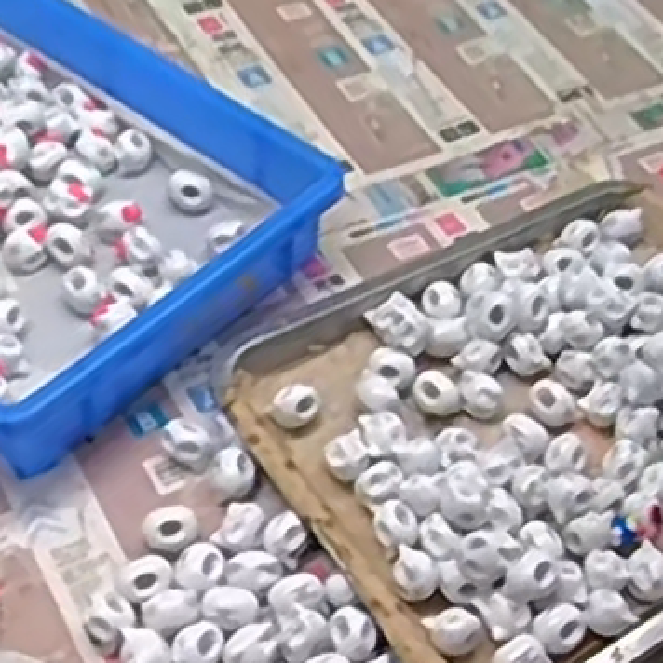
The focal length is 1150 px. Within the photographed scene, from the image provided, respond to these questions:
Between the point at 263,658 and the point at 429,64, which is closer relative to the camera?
the point at 263,658

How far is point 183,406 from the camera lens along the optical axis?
2.031 feet

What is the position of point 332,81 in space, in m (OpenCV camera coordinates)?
(0.003, -0.165, 0.806)

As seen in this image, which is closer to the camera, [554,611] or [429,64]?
[554,611]

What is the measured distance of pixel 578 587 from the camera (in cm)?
52.0

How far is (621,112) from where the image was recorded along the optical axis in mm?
781

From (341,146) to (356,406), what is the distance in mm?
226

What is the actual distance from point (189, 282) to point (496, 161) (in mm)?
230

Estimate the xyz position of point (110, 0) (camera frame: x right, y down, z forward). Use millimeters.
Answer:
(-148, -222, 852)

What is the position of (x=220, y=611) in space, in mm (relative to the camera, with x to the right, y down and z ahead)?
(-50, 127, 518)

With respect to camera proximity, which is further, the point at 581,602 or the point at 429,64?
the point at 429,64

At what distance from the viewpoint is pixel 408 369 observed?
0.612 m

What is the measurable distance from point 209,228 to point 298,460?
180mm

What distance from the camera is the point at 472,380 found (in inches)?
23.78

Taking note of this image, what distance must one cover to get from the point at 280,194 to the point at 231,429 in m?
0.159

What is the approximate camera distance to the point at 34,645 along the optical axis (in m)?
0.521

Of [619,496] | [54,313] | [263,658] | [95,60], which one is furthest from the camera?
[95,60]

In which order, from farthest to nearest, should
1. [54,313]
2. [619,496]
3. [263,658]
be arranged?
[54,313], [619,496], [263,658]

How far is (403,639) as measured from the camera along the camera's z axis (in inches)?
19.63

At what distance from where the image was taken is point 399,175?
0.743m

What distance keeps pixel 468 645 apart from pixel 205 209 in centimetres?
31.8

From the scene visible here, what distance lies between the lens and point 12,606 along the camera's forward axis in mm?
536

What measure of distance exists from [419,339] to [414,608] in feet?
0.492
